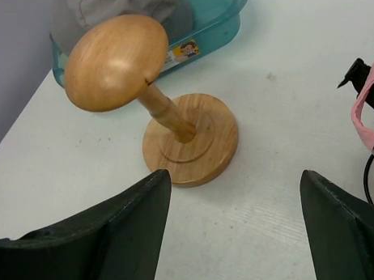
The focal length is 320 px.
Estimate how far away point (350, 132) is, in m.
0.449
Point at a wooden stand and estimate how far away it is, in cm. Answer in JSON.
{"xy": [117, 60], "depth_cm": 30.3}
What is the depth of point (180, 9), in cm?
52.9
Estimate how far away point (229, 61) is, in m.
0.563
